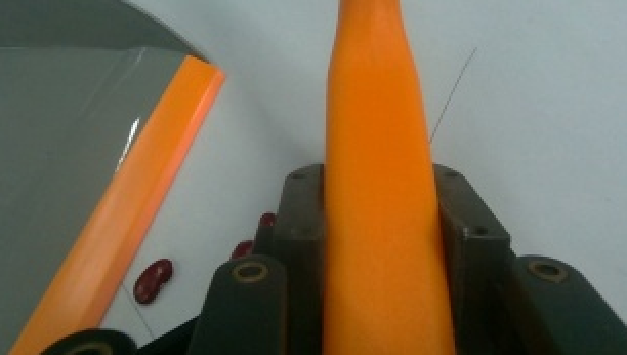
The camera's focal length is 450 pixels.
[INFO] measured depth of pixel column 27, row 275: 0.146 m
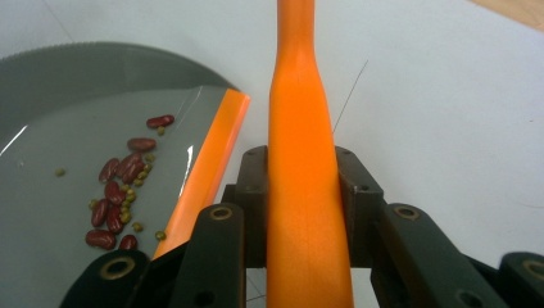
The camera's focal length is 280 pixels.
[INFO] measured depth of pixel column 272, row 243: 0.076 m
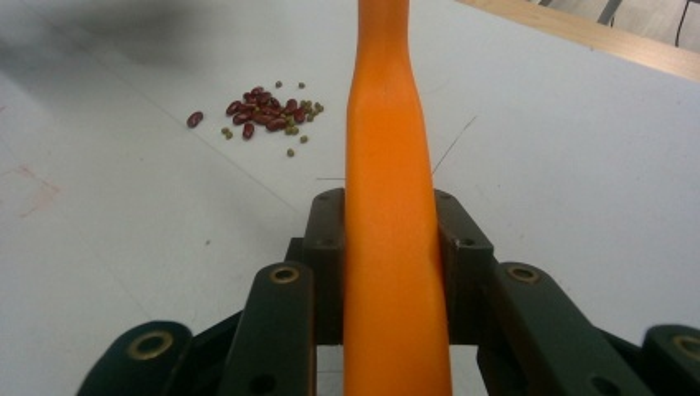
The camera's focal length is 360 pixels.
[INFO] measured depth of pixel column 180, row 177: 0.229 m
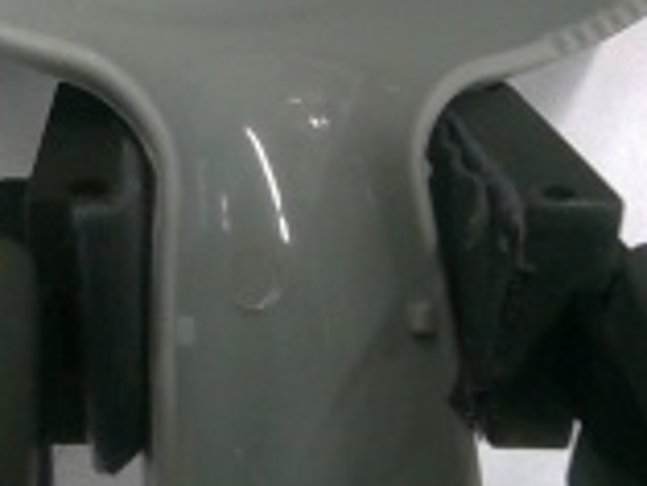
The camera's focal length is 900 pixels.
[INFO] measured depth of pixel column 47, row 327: 0.079 m
